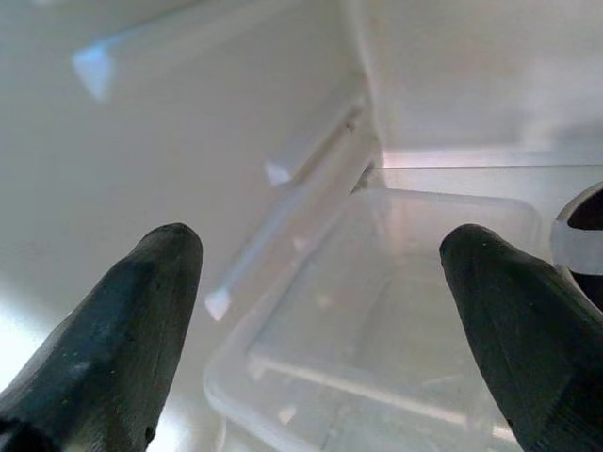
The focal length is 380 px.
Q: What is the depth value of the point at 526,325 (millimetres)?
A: about 68 millimetres
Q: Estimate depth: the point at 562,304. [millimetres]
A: about 64 millimetres
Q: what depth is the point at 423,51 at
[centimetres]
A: about 31.1 centimetres
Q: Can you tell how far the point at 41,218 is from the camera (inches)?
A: about 5.5 inches
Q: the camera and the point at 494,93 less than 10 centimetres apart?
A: no
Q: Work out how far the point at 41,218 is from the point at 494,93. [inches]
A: about 12.6 inches
